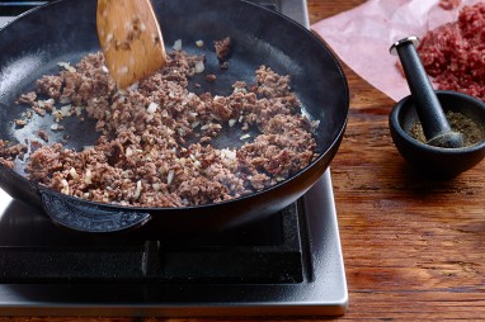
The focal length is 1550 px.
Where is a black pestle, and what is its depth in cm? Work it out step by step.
Location: (425, 96)
Edge pixels: (400, 39), (447, 147)
Size in pixels = sqrt((447 - 400)^2 + (147 - 39)^2) = 118 px
Real size ≈ 9.1 cm
Distance from the camera = focal length * real size / size in pixels = 1550 * 9.1 / 118 = 119.5 cm
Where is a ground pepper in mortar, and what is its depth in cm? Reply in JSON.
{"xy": [456, 126], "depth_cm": 121.9}
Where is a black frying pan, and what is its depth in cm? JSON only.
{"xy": [184, 23], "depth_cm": 133.5}
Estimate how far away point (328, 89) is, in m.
1.242
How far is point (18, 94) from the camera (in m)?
1.277
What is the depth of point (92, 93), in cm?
125.3
